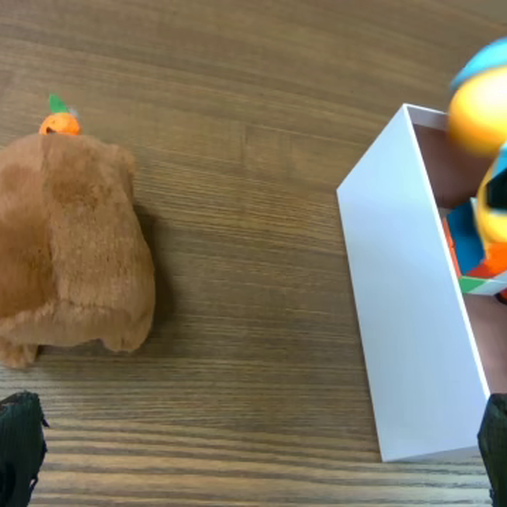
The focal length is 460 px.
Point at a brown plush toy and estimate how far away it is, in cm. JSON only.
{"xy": [58, 266], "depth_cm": 17.4}
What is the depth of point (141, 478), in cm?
21.6
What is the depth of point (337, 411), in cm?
26.3
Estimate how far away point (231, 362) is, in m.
0.26
